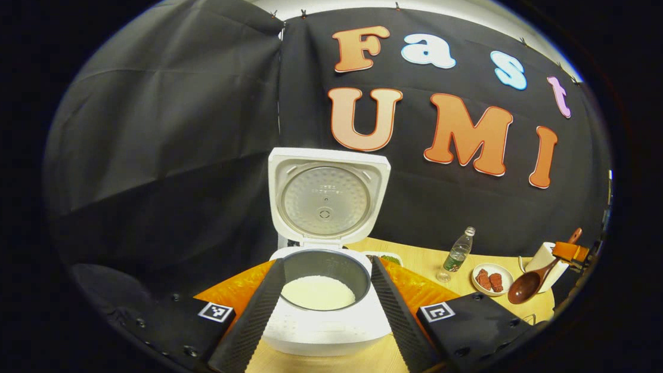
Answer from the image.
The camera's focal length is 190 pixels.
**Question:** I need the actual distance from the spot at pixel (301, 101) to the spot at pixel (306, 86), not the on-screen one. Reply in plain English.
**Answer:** The actual distance between the spot at pixel (301, 101) and the spot at pixel (306, 86) is close to 97 millimetres.

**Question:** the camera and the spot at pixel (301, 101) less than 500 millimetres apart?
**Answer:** No

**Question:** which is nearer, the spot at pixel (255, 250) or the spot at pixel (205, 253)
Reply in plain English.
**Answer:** Out of the spot at pixel (255, 250) and the spot at pixel (205, 253), closest to the camera is the spot at pixel (205, 253).

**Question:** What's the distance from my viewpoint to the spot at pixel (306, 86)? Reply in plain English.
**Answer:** The distance from the camera to the spot at pixel (306, 86) is 857 millimetres.

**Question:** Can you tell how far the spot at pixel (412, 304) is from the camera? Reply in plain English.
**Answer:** The z-distance from the camera to the spot at pixel (412, 304) is 79 millimetres.

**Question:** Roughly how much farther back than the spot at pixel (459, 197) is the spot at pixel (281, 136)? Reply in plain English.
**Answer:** Relative to the spot at pixel (459, 197), the spot at pixel (281, 136) is further back by 330 millimetres.

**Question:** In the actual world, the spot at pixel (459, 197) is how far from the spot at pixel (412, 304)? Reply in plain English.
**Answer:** A straight line from the spot at pixel (459, 197) to the spot at pixel (412, 304) would be 735 millimetres long.

